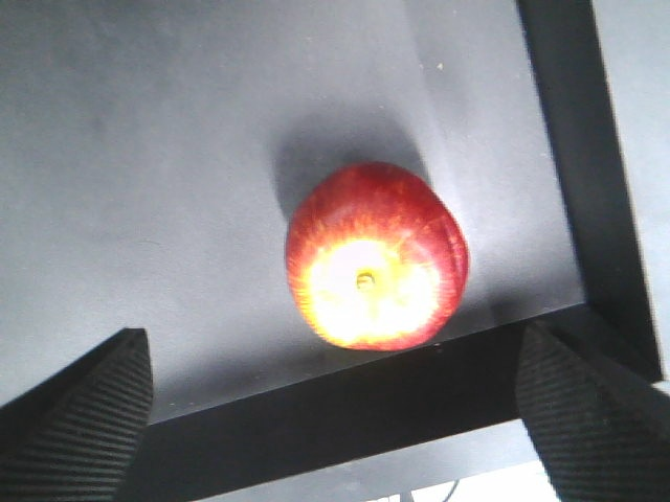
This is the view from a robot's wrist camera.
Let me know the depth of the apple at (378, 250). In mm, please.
Its depth is about 181 millimetres.
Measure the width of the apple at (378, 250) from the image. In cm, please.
Close to 6.8 centimetres.
